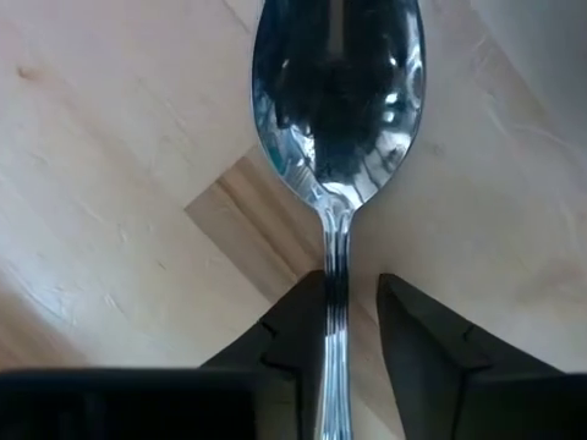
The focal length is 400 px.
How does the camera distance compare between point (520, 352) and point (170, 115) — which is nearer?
point (520, 352)

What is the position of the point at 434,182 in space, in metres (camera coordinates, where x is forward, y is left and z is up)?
(0.102, -0.037, 0.010)

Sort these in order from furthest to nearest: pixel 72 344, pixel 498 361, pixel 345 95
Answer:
pixel 72 344, pixel 345 95, pixel 498 361

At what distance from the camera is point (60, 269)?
11.4cm

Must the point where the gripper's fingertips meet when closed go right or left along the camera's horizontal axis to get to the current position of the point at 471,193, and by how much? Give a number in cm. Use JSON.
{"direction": "right", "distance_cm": 3.0}

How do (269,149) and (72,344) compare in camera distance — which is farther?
(72,344)

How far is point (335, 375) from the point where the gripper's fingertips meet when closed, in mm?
27

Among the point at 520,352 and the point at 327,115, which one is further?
the point at 327,115

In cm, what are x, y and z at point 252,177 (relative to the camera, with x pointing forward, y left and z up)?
(10.5, 1.0, 1.1)

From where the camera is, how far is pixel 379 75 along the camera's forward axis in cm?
9.1

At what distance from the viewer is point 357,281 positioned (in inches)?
4.31

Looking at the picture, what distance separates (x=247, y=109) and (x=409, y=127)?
0.040 meters

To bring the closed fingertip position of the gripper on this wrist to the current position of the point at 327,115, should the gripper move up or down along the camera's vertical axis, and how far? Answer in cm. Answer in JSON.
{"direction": "up", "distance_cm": 4.4}

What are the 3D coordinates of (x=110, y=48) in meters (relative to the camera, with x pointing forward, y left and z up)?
(0.099, 0.044, 0.042)

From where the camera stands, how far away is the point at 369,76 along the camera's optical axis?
9.1 centimetres

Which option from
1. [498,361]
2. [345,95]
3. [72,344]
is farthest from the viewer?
[72,344]

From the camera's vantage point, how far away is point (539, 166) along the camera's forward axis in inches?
3.88

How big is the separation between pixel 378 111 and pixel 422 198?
26mm

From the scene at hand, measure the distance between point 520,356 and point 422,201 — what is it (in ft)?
0.166

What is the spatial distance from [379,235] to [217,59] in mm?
61

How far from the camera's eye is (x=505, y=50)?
0.305 feet

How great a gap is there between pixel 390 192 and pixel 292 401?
0.064 meters

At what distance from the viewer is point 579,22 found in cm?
9.0

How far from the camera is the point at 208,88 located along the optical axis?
0.328 feet

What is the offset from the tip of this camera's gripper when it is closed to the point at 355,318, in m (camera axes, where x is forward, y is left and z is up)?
(0.004, -0.001, -0.009)

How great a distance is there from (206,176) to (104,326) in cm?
5.5

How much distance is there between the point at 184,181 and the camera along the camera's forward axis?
106 mm
